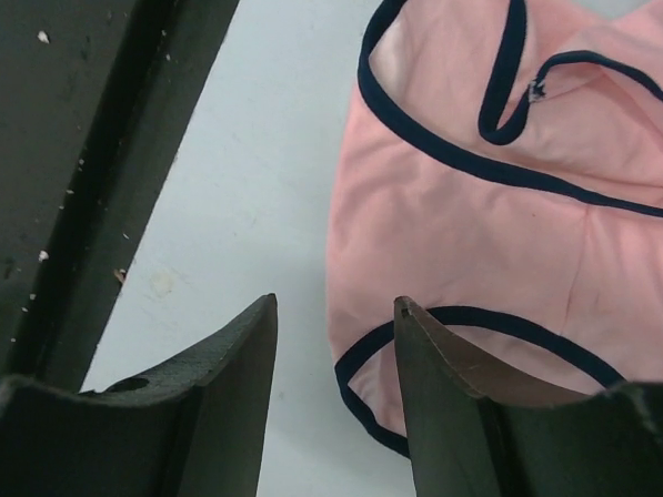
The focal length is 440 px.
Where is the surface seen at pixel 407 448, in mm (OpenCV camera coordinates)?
(33, 88, 189)

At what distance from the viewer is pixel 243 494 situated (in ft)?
0.317

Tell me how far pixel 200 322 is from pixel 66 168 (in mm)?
87

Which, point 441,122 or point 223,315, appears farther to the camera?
point 223,315

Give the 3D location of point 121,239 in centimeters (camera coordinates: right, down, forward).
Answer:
(-9.7, -0.4, 20.1)

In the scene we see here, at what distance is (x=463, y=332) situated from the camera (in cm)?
18.0

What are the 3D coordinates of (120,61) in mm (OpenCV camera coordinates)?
(-86, -76, 178)

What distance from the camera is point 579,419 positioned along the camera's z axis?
4.0 centimetres

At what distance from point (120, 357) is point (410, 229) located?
143mm

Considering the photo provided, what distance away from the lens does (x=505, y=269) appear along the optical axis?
176 mm

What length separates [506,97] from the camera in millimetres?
164

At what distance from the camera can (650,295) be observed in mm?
173

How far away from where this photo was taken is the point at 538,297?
0.177 m

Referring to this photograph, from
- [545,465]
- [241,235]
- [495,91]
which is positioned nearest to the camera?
[545,465]

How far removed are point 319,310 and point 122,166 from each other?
0.354 feet

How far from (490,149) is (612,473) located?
15.1 centimetres

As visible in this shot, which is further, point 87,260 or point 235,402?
point 87,260

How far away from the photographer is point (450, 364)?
86 millimetres

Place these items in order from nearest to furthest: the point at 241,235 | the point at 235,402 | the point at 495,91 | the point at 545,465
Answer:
1. the point at 545,465
2. the point at 235,402
3. the point at 495,91
4. the point at 241,235

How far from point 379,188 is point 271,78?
6.1cm

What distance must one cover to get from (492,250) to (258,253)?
0.097 meters

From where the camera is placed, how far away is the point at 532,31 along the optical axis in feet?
0.528
